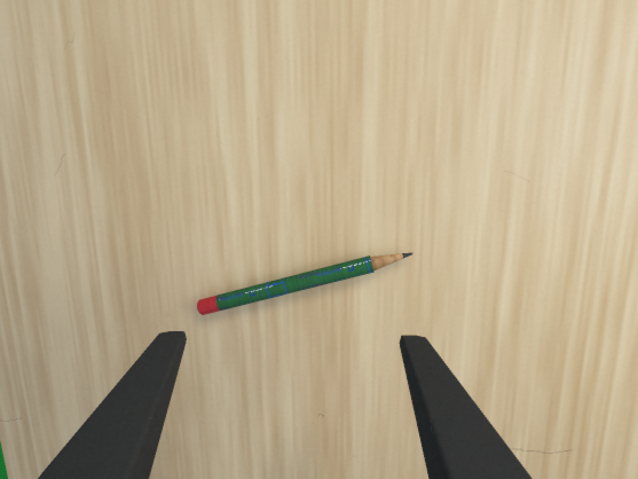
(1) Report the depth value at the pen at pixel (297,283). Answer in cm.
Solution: Approximately 20.8 centimetres.
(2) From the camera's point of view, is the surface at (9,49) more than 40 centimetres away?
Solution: No.
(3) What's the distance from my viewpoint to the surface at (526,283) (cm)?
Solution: Approximately 20.8 centimetres.
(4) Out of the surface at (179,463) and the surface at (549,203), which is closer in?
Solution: The surface at (549,203).
